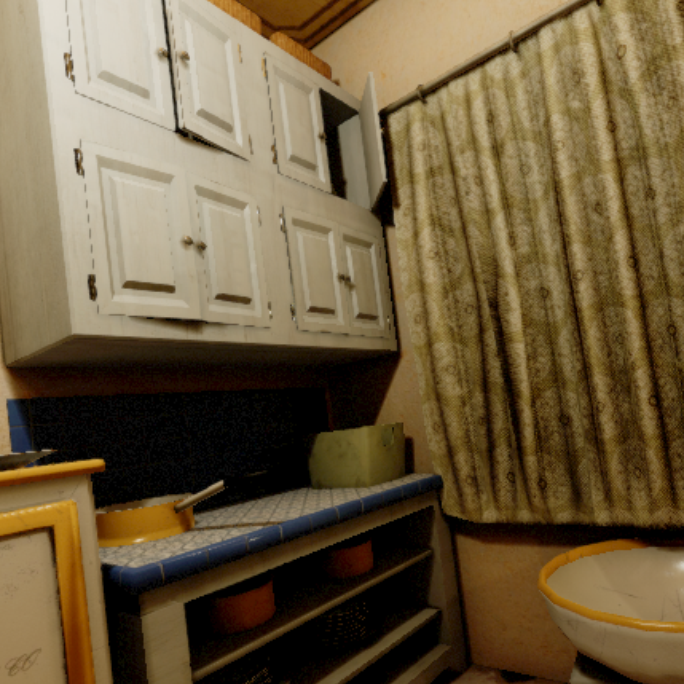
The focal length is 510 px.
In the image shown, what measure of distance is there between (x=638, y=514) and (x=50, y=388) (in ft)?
6.20

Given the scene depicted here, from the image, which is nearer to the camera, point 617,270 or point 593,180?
point 617,270

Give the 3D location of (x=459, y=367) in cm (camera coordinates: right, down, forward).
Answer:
(48, 11, 199)

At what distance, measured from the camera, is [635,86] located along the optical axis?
1587 mm

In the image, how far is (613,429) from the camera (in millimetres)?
1556

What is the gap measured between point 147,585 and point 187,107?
132 cm

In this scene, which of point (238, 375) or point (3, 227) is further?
point (238, 375)

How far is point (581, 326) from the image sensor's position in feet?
5.38

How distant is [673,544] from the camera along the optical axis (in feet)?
4.82

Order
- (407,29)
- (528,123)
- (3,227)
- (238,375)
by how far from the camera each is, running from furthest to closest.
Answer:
(407,29)
(238,375)
(528,123)
(3,227)

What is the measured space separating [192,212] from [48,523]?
0.93 metres

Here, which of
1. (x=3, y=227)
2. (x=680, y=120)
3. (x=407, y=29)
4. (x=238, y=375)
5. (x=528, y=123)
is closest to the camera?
(x=680, y=120)

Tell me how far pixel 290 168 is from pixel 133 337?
907 mm

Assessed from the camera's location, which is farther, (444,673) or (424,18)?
(424,18)

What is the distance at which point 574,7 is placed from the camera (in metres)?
1.72

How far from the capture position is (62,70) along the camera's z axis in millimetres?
1442

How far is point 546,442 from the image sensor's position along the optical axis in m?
1.67

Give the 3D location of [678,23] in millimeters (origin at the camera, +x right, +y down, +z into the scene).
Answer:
(971, -904, 1464)

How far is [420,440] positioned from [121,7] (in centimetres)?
174

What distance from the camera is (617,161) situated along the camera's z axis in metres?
1.60

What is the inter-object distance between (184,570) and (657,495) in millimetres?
1370

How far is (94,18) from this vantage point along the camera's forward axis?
1534mm

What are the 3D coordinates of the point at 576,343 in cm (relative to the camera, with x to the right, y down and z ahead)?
(80, 1, 165)
